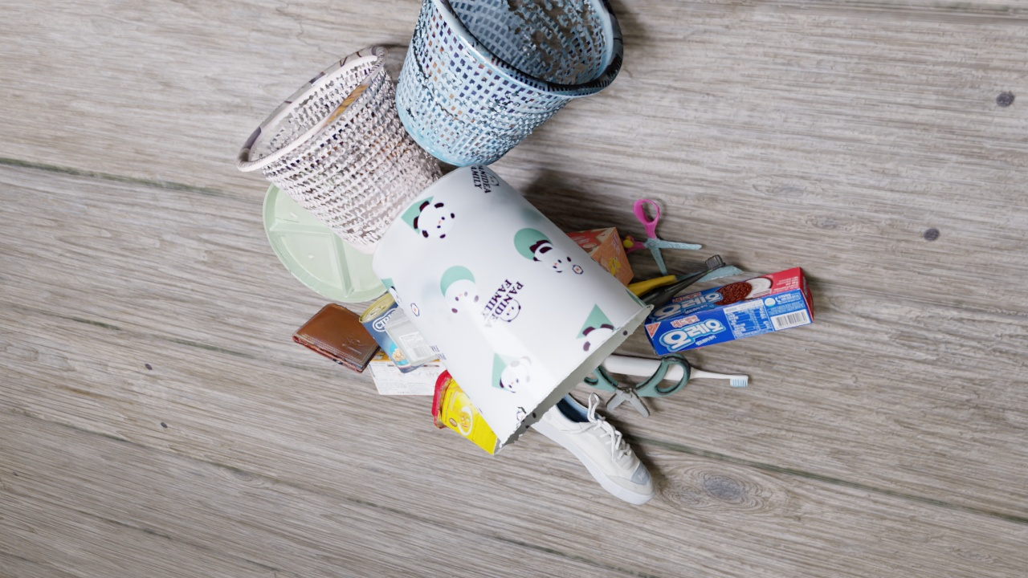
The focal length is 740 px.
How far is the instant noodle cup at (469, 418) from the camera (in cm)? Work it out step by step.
Opposite edges: (436, 380), (494, 454)
Real size ≈ 14.3 cm
Size in pixels = √((494 - 436)² + (454 - 380)²) = 94 px
Distance = focal length · real size / size in pixels = 740 · 14.3 / 94 = 112.6 cm
